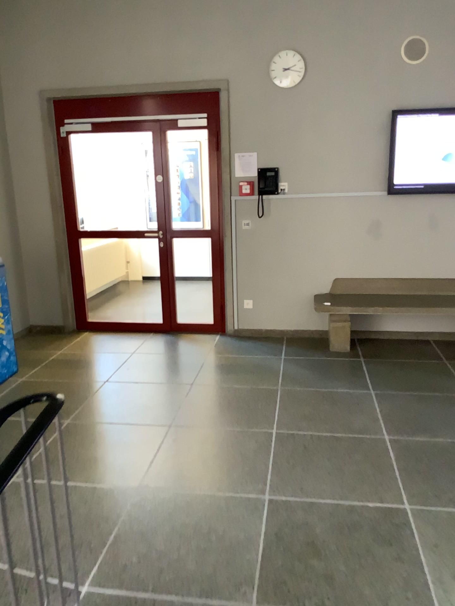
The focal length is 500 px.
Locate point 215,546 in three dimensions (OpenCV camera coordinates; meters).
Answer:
(-0.05, 1.11, 2.21)

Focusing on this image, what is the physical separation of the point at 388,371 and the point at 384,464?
1424 millimetres

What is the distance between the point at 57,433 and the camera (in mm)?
2938

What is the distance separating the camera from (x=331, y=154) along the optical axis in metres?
4.65

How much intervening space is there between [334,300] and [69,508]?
3.10 meters

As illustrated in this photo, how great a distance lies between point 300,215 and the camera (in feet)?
15.8

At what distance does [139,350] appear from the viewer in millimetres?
4727

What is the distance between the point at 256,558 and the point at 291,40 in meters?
4.19

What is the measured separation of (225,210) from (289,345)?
4.77 feet

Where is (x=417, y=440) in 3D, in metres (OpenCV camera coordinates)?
(1.16, 0.88, 3.04)

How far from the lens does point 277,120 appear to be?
4.65m

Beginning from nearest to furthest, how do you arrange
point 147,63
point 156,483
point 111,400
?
point 156,483
point 111,400
point 147,63

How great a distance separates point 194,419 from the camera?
3.39 m

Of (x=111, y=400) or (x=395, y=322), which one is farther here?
(x=395, y=322)

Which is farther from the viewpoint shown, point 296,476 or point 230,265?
point 230,265

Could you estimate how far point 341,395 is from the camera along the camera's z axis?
12.1ft

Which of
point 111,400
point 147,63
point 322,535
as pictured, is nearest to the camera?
point 322,535

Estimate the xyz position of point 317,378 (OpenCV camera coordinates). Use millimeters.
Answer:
(732, 663, 4008)

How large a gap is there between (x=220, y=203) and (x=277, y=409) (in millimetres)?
2242

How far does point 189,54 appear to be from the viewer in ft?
15.2

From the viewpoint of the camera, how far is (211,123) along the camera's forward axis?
187 inches

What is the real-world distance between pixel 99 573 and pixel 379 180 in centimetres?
391

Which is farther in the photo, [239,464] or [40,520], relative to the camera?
[239,464]
